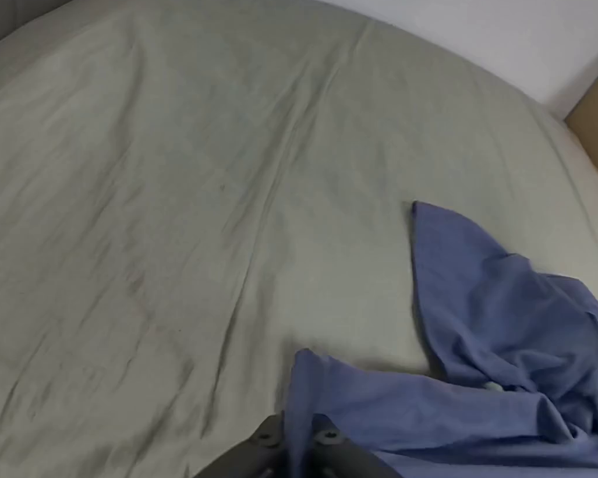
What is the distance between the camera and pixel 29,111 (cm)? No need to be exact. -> approximately 24 centimeters
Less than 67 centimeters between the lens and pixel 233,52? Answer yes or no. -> yes
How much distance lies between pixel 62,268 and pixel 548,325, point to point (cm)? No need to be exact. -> approximately 36 centimeters
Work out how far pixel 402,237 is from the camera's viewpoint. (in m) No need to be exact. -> approximately 0.26 meters
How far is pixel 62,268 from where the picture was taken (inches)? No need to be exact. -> approximately 7 inches
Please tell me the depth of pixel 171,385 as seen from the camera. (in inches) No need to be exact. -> approximately 6 inches
